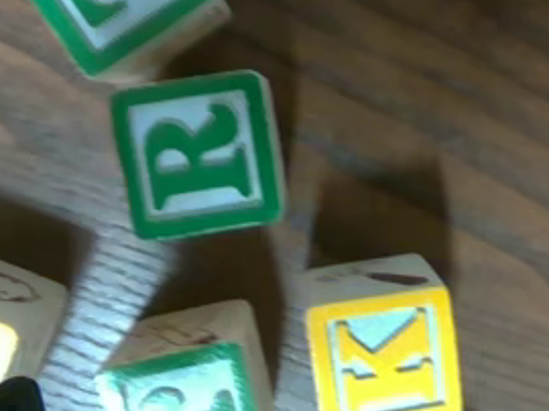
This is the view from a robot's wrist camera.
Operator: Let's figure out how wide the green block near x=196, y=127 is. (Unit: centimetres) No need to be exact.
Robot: 3 centimetres
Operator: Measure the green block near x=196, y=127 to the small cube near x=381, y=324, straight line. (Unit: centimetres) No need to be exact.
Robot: 5 centimetres
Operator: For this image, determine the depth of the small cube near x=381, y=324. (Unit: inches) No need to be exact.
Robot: 5 inches
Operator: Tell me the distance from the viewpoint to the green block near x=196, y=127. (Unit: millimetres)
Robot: 127 millimetres
